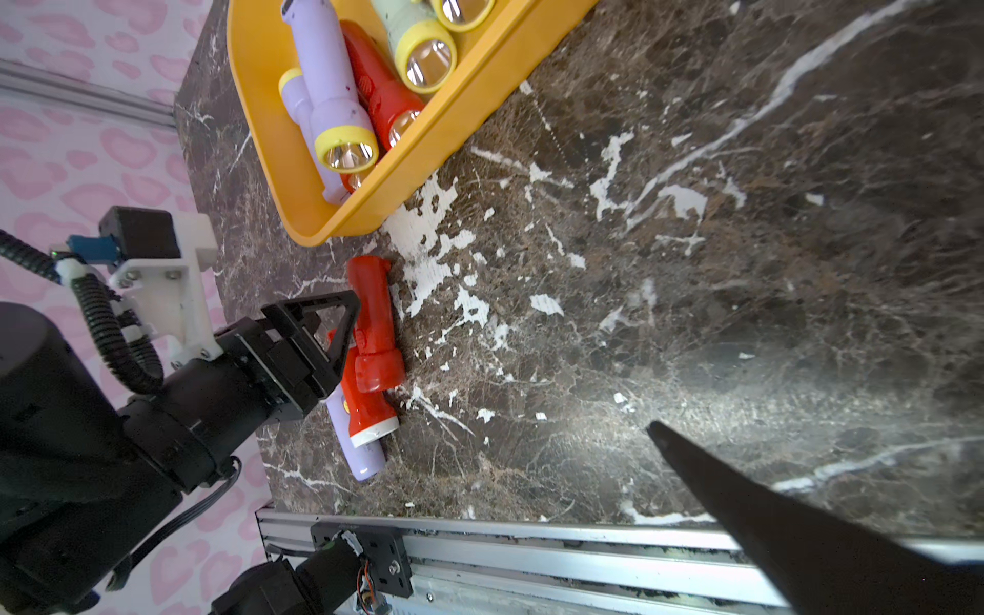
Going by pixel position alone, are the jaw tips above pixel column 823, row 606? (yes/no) yes
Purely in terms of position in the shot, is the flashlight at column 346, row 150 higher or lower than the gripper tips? higher
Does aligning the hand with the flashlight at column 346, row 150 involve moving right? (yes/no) no
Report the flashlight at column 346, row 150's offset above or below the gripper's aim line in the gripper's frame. up 6.8 centimetres
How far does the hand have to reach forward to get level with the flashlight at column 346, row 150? approximately 24.8 centimetres
